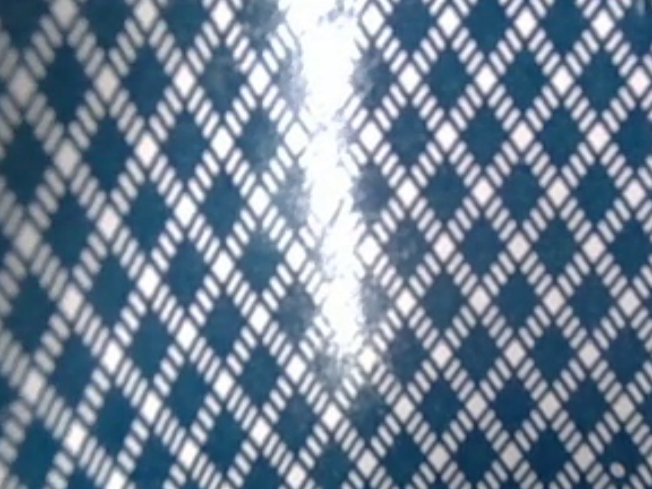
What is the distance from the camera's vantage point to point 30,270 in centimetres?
5.3

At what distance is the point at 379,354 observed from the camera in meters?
0.055

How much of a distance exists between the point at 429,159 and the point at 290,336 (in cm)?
1.4

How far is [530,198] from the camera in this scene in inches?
2.08

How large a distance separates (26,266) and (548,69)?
0.107 ft

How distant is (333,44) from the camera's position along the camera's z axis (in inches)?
2.03

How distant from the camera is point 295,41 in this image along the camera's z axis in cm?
5.2

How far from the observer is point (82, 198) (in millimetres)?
53

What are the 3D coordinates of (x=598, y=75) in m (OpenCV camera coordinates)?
(0.016, -0.010, 0.051)

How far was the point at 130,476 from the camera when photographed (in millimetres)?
56

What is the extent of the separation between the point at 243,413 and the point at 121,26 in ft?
0.079

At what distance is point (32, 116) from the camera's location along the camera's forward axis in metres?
0.051

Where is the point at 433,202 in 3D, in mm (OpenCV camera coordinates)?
(7, -3, 53)

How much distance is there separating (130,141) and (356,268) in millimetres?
15

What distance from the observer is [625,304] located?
0.175ft

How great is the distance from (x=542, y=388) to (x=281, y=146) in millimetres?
22

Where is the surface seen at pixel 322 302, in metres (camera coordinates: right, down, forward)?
(0.000, 0.003, 0.054)
